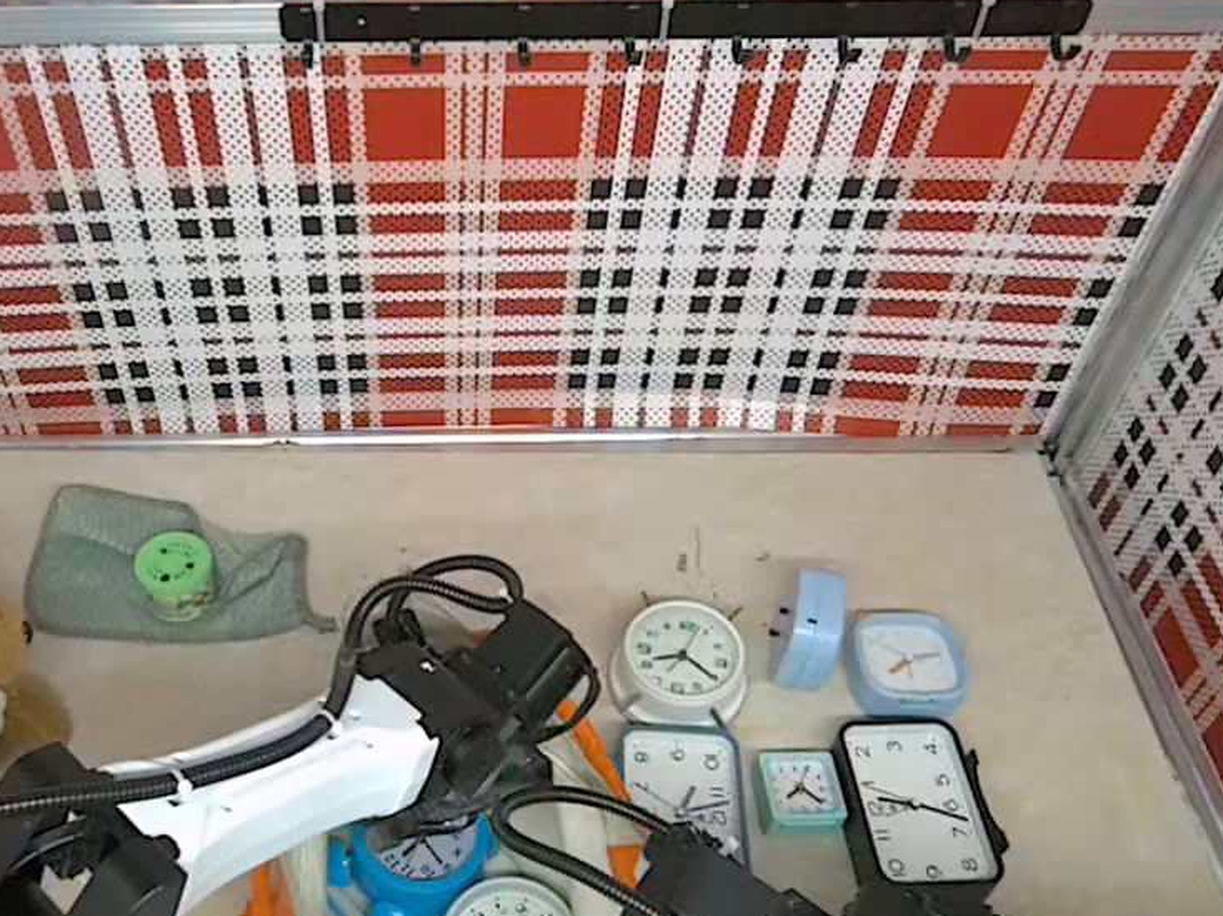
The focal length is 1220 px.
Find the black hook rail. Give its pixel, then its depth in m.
(960, 20), 0.905 m
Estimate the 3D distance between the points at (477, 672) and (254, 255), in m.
0.559
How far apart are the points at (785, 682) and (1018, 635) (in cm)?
23.2
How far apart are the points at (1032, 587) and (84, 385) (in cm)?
93.3
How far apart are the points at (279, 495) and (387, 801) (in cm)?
63.1
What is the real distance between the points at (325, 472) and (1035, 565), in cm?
68.0
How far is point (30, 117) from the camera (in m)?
0.998
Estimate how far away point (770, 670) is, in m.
1.034
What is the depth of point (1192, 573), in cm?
108.0
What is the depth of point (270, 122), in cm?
100.5
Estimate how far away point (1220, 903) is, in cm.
93.8
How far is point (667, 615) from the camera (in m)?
1.031
